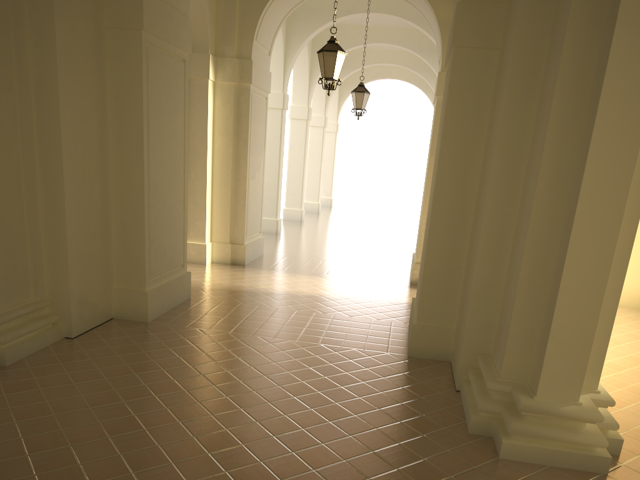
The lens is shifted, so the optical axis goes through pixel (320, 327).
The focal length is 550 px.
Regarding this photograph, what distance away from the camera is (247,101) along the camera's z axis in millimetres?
10774

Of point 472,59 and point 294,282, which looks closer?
point 472,59

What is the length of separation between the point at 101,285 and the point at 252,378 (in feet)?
8.70

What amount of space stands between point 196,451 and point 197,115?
8.18 metres

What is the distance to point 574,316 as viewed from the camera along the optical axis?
4473mm

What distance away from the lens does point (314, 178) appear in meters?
23.6

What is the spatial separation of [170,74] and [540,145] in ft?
16.5

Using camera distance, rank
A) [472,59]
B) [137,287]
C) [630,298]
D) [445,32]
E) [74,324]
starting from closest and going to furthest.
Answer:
[472,59]
[74,324]
[137,287]
[445,32]
[630,298]

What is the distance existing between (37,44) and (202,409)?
13.6 ft

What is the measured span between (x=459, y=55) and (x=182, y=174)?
13.7 ft

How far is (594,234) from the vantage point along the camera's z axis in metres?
4.28

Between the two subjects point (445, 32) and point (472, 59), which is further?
point (445, 32)

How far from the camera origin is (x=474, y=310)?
5.70 meters

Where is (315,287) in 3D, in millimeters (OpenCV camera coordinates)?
(-88, -751, 10238)

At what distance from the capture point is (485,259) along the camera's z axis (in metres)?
5.54

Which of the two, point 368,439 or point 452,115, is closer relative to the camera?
point 368,439

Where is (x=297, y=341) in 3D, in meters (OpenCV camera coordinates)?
(-0.29, 0.19, 7.15)

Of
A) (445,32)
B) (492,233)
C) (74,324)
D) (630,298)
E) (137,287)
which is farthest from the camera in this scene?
(630,298)

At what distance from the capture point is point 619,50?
154 inches

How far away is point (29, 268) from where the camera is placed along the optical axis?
20.3ft

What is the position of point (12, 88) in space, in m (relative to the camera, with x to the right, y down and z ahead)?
(-3.13, -2.44, 5.58)

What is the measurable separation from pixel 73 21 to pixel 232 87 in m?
5.06

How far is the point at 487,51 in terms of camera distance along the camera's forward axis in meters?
5.90
